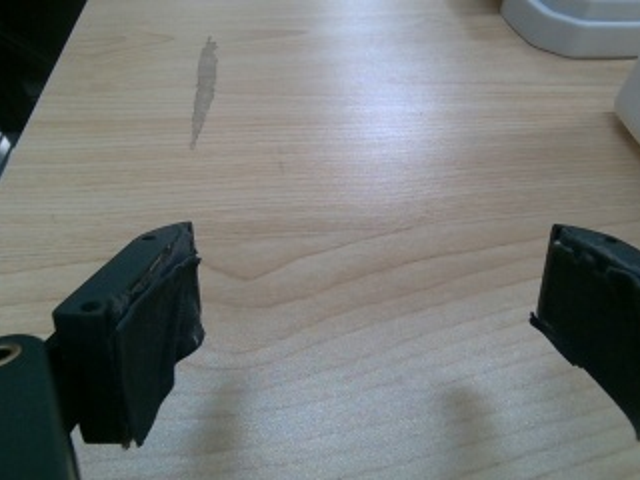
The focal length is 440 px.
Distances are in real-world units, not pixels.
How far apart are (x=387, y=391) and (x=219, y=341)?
0.047 m

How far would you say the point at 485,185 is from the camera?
0.161 metres

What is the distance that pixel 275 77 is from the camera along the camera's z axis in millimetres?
205

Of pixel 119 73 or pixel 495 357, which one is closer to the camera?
pixel 495 357

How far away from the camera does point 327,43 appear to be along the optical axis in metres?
0.228

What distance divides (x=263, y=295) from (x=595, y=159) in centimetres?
14.4

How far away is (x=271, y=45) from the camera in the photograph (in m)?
0.224

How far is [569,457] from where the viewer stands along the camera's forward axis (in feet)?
0.332

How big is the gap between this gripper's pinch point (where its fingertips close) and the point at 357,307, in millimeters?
18

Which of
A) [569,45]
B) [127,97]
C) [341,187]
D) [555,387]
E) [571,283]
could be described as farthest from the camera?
[569,45]

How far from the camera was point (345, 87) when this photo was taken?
0.658 feet

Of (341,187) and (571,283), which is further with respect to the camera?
(341,187)

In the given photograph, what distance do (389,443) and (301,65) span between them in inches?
6.89

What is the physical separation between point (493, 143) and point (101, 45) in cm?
19.6

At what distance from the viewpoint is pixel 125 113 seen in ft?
0.603

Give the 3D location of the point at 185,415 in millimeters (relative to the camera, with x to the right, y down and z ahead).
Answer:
(-33, 43, 106)

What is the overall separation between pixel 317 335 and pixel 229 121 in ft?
0.343

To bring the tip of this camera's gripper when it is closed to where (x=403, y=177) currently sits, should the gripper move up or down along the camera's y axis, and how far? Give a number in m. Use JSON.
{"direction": "up", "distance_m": 0.031}

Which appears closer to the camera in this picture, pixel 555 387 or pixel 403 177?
pixel 555 387

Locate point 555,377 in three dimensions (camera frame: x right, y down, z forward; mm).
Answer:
(63, 36, 114)

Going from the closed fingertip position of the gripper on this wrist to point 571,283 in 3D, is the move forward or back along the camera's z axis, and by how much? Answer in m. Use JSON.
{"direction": "back", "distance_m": 0.029}

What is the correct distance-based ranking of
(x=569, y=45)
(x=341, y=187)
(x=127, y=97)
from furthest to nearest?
1. (x=569, y=45)
2. (x=127, y=97)
3. (x=341, y=187)

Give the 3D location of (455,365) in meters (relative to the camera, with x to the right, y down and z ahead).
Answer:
(0.036, 0.033, 0.115)

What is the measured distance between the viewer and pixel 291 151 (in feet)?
0.558

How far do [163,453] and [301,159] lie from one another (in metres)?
0.109

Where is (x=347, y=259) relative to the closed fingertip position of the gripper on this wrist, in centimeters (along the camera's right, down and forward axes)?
(-0.3, -0.2, 2.4)

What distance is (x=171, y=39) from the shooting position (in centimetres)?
22.6
